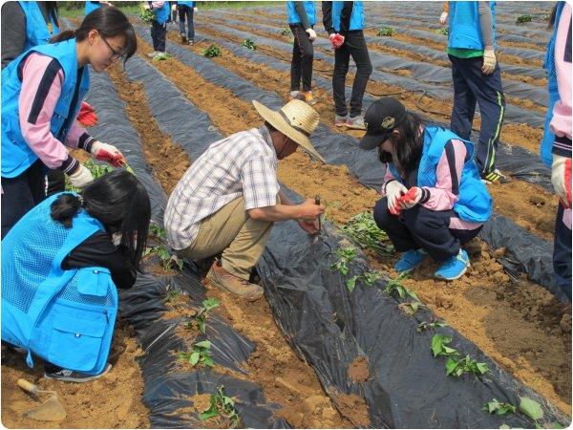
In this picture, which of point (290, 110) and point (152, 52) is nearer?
point (290, 110)

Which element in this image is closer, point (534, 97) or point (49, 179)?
point (49, 179)

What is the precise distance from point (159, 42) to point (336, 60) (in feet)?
20.9

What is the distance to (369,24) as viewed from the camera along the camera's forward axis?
1524cm

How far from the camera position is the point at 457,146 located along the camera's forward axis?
309 cm

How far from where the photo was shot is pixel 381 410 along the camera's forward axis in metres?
2.52

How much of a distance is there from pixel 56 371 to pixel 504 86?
6.94m

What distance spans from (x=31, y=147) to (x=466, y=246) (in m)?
2.73

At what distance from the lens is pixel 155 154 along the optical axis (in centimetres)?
622

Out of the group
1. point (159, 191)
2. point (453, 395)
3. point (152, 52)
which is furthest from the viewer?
point (152, 52)

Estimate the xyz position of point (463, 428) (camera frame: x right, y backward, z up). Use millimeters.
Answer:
(749, -2275, -902)

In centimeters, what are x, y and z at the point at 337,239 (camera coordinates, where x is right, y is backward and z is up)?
(34, -361, -16)

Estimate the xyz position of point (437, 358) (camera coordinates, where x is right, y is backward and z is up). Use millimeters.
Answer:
(719, -2557, -683)

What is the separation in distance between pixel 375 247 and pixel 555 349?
4.35ft

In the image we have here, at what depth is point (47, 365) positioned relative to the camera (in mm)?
2637

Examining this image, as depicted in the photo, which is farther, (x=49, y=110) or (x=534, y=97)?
(x=534, y=97)

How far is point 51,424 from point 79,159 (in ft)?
13.4

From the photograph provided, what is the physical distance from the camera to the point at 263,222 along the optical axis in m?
3.33

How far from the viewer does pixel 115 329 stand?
9.98ft

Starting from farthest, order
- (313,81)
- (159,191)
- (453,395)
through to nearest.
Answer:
1. (313,81)
2. (159,191)
3. (453,395)

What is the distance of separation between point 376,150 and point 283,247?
2121mm

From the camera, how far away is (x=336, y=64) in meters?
6.29

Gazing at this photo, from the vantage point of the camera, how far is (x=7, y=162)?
2.83 meters
